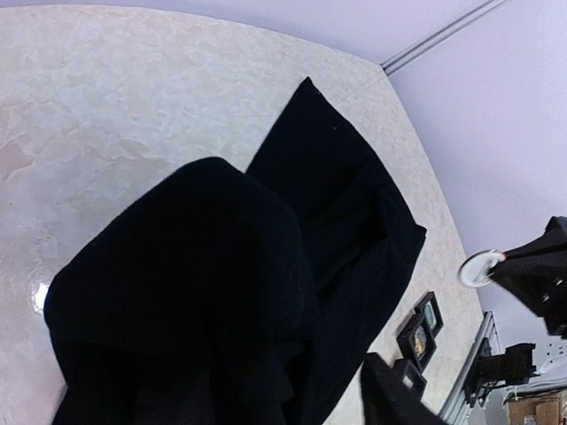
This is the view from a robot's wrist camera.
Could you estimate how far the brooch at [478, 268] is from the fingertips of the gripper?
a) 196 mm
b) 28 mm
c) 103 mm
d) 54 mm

a) 196 mm

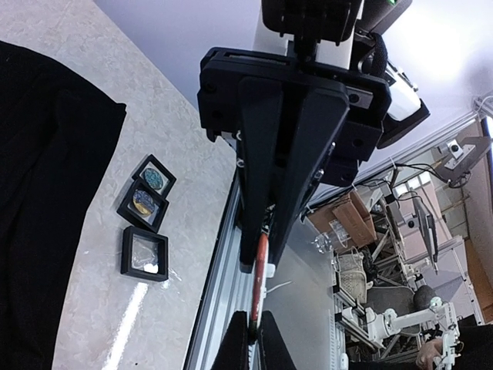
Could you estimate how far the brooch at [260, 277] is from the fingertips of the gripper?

21 mm.

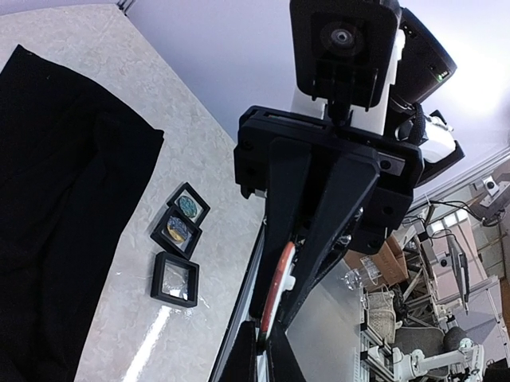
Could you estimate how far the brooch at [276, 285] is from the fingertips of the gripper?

22 mm.

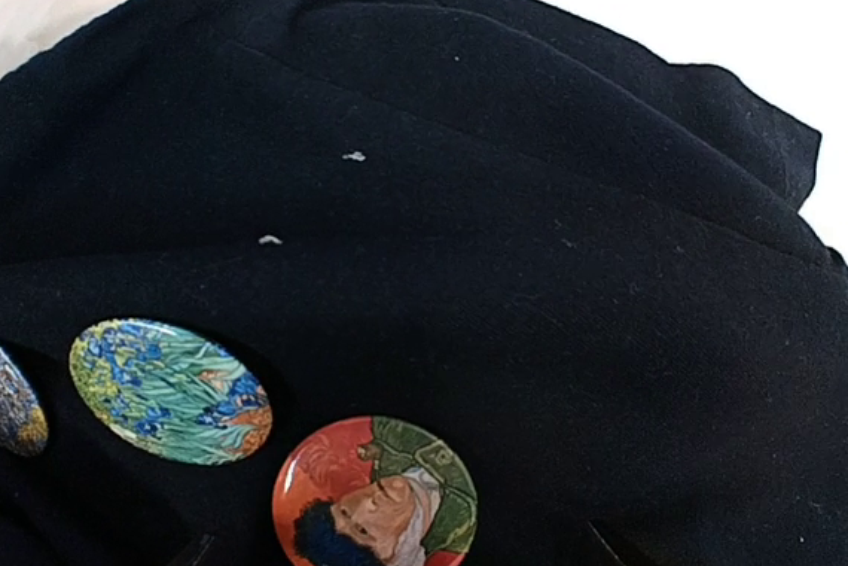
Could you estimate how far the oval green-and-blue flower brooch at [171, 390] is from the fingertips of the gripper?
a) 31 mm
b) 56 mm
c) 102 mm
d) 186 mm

b) 56 mm

